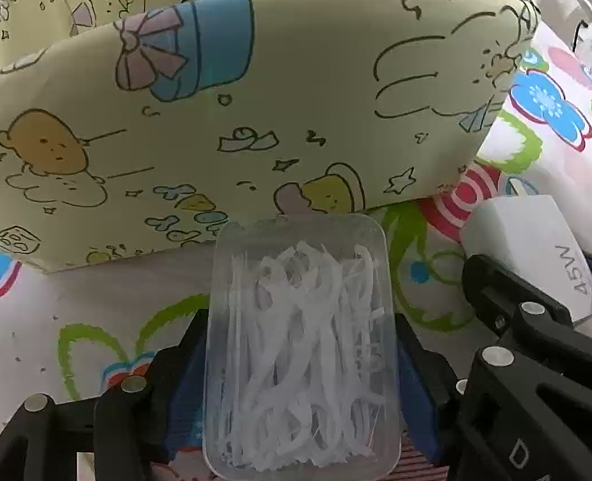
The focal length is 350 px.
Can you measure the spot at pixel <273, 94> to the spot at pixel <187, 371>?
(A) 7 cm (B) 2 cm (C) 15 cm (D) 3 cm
(A) 7 cm

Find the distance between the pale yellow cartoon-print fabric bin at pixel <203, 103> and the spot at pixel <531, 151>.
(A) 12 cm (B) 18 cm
(B) 18 cm

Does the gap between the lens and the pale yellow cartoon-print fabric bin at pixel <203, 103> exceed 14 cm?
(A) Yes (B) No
(B) No

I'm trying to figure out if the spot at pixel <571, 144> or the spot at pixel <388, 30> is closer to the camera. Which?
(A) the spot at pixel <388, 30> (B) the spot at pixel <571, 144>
(A) the spot at pixel <388, 30>

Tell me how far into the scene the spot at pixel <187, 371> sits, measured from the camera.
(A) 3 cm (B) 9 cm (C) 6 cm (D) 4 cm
(B) 9 cm

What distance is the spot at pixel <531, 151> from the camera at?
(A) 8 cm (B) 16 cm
(B) 16 cm

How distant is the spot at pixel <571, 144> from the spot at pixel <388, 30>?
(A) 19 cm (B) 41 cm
(A) 19 cm

